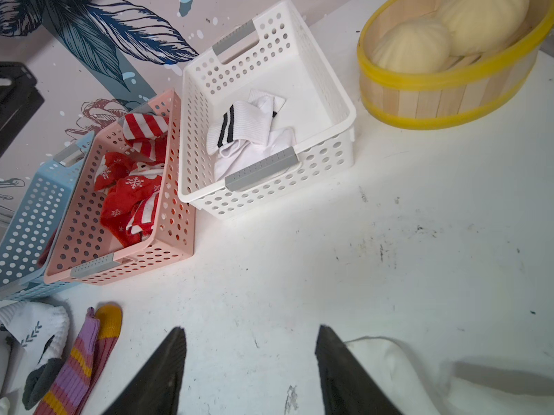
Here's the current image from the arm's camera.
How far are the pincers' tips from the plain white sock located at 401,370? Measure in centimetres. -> 16.9 cm.
